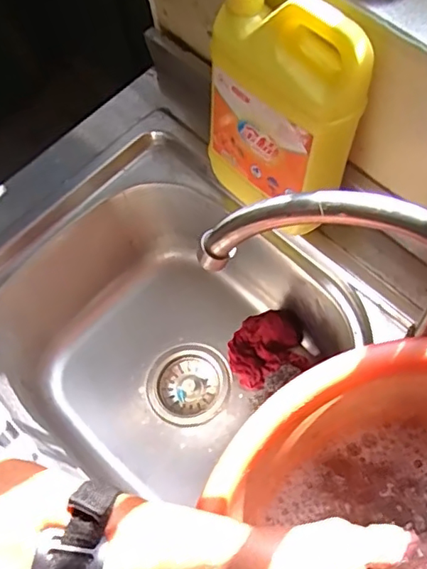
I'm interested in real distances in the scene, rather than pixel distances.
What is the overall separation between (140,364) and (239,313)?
0.15 metres

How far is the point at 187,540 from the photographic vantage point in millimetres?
315

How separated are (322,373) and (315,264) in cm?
20.6

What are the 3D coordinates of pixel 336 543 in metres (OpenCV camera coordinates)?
(0.073, 0.154, 0.323)

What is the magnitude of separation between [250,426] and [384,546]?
129 millimetres

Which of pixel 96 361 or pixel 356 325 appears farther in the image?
pixel 96 361

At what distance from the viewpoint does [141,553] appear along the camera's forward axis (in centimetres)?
30.7

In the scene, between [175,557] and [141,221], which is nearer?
[175,557]

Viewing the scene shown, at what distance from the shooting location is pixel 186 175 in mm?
683

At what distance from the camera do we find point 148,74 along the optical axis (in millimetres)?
738

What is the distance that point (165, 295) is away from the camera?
31.29 inches

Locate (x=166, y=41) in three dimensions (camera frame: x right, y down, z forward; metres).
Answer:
(-0.054, -0.288, 0.697)

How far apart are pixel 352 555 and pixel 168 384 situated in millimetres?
478

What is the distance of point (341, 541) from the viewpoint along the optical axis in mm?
325

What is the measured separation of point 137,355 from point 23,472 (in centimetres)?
45.7

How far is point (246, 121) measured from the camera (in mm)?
531

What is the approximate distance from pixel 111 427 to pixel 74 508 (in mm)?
439

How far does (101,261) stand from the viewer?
77.1 centimetres

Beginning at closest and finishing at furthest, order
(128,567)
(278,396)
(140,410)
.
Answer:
1. (128,567)
2. (278,396)
3. (140,410)

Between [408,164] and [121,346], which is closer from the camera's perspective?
[408,164]

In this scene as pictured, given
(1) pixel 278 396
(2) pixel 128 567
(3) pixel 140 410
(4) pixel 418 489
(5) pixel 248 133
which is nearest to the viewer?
(2) pixel 128 567

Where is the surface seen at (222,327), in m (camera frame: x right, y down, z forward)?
(0.013, 0.060, 0.777)

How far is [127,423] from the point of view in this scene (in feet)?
2.43
